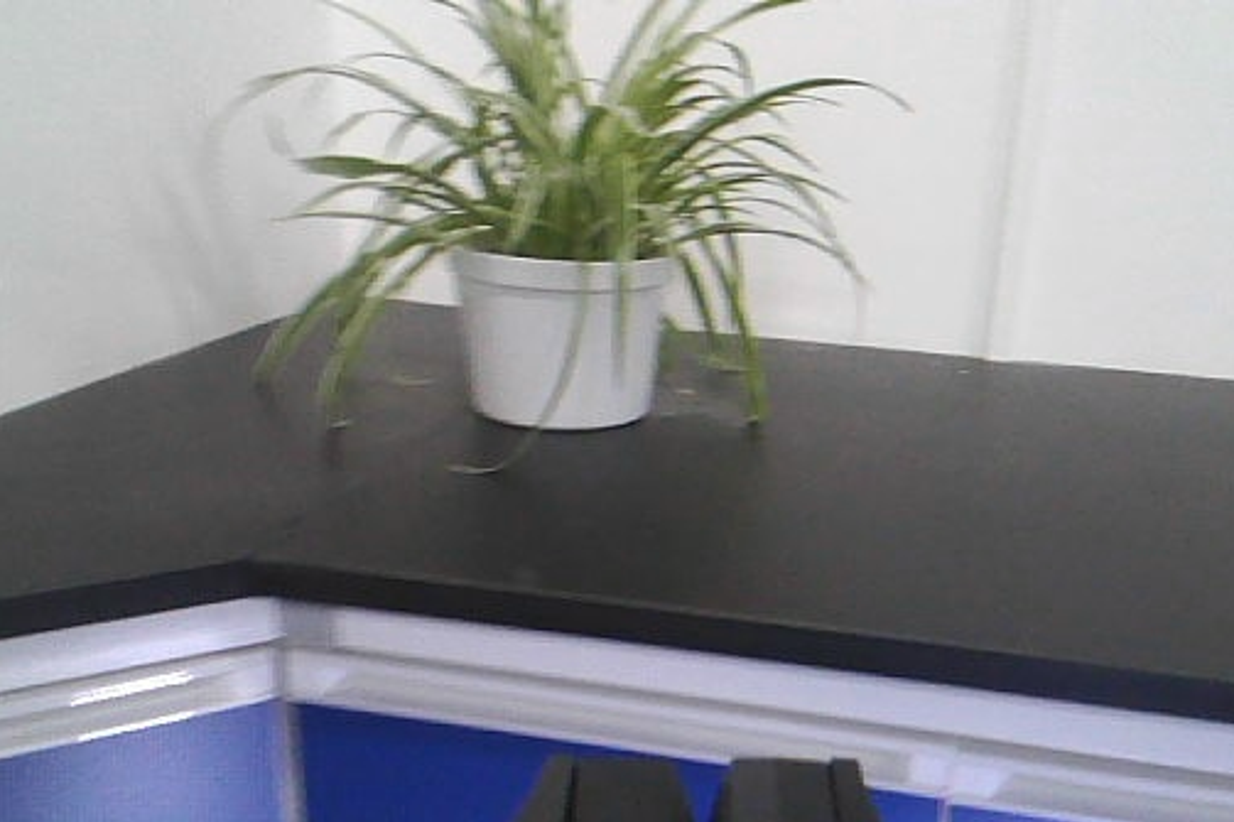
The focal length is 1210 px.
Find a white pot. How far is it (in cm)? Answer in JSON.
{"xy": [523, 305], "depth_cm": 86.3}
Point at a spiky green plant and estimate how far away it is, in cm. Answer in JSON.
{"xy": [658, 158], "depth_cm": 87.4}
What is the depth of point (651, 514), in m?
0.76
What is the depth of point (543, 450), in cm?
87.2
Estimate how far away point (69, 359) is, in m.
0.93
